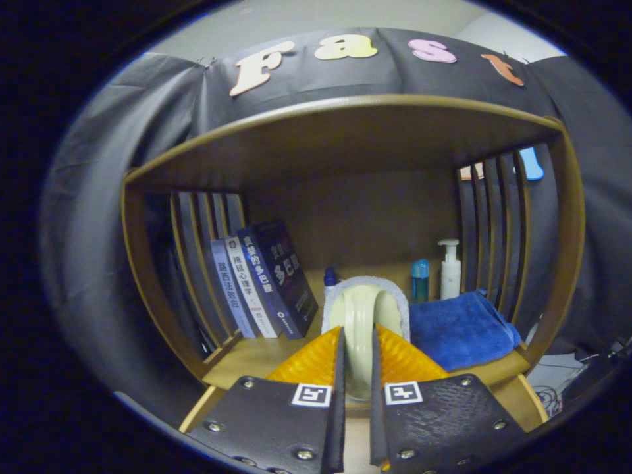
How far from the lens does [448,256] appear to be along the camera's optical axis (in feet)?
1.25

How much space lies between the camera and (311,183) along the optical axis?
50.2cm

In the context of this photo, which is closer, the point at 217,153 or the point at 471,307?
the point at 217,153

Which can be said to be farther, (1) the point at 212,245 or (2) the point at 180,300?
(2) the point at 180,300

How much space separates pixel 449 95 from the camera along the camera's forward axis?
0.41 metres

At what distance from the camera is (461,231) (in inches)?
16.51

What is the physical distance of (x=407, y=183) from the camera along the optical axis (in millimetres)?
453

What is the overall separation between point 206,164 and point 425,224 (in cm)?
46.3

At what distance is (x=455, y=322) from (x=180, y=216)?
50.2 centimetres

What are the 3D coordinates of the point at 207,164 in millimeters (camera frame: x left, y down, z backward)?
(160, -117, -265)

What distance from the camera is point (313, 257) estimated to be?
0.52 meters

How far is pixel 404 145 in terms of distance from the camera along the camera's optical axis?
26.7 centimetres

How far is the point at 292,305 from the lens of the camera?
1.330 ft

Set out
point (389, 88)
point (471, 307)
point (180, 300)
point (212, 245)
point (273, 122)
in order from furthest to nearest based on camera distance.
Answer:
point (180, 300)
point (389, 88)
point (212, 245)
point (471, 307)
point (273, 122)

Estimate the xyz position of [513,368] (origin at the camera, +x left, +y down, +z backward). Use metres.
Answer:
(-0.270, 0.222, -0.148)

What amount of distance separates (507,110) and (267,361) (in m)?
0.54

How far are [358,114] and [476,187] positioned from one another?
320mm

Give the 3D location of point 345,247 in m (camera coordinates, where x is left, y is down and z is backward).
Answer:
(-0.070, 0.027, -0.504)

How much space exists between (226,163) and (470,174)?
485mm

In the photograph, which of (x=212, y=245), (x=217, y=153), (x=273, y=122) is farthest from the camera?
(x=212, y=245)

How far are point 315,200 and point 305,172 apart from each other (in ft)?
0.32

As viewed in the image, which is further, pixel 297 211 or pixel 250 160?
pixel 297 211

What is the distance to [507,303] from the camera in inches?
9.71
